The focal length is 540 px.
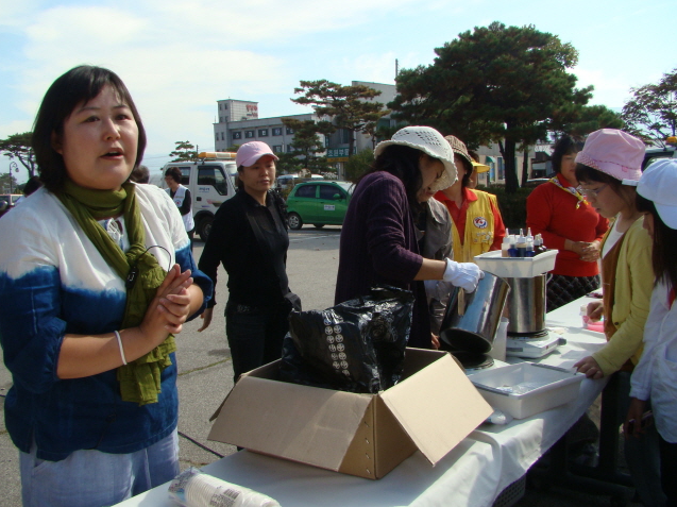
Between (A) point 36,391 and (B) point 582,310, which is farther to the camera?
(B) point 582,310

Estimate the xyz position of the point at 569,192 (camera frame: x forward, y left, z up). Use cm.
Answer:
(349, -151, 40)

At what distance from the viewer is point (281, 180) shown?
34176 millimetres

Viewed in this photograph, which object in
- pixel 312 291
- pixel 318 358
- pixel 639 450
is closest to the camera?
pixel 318 358

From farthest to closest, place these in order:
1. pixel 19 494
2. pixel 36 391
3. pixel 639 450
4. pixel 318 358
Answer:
pixel 19 494
pixel 639 450
pixel 318 358
pixel 36 391

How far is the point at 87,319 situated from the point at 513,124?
55.7 ft

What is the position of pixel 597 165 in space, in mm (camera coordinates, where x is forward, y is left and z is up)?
(2258, -1104, 376)

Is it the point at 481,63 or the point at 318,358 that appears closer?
the point at 318,358

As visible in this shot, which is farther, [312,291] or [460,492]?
[312,291]

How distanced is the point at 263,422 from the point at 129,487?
0.36 m

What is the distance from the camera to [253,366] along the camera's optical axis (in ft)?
9.01

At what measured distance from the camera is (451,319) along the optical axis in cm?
209

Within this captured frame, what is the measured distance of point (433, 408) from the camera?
53.8 inches

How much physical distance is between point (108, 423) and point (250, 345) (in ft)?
4.79

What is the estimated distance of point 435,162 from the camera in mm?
2307

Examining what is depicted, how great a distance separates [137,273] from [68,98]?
446 mm

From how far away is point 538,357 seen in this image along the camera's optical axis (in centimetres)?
234

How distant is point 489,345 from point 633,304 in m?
0.53

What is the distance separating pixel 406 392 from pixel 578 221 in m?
2.63

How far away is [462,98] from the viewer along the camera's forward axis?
15.9 metres

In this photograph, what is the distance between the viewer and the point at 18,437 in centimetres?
128

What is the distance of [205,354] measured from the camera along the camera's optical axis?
4.86 meters

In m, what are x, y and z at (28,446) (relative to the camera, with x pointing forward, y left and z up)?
(1.27, 0.72, -0.45)
